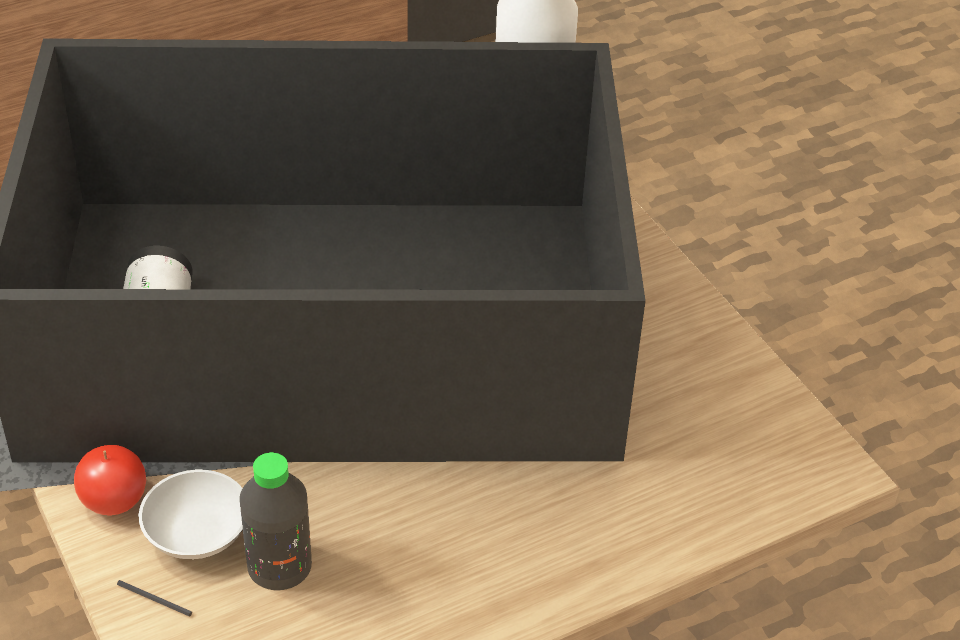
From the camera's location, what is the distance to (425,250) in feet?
6.052

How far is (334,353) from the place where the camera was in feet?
4.975

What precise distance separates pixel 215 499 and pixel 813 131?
1.839 meters

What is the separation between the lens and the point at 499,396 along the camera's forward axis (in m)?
1.563

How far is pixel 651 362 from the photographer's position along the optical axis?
68.25 inches

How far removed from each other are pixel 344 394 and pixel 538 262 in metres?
0.366

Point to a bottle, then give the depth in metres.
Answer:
(275, 525), 1.445 metres

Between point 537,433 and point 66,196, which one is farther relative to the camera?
point 66,196

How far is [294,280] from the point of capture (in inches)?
71.00

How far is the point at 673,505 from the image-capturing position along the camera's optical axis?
159.6 cm

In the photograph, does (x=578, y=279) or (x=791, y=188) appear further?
(x=791, y=188)

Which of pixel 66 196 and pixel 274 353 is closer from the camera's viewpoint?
pixel 274 353

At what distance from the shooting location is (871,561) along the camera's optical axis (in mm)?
2378

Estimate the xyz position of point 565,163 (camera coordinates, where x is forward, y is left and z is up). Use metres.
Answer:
(1.862, -0.097, 0.177)

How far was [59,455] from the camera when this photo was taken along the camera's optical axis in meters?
1.605

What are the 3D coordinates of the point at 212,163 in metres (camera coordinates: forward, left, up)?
(1.849, 0.300, 0.176)

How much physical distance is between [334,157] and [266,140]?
7.8 centimetres

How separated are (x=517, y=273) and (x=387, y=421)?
310mm
